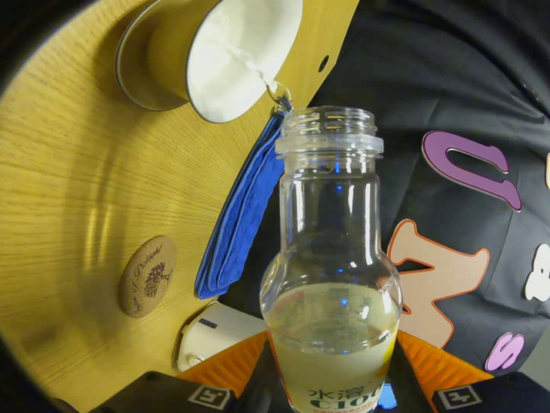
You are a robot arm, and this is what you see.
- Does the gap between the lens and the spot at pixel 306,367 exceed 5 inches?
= no
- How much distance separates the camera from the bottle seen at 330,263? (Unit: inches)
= 3.4
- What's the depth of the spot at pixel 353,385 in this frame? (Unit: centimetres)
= 7.8
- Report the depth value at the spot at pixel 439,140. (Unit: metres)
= 0.539
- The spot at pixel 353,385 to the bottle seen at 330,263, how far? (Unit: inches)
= 2.7
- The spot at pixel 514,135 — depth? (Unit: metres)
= 0.512
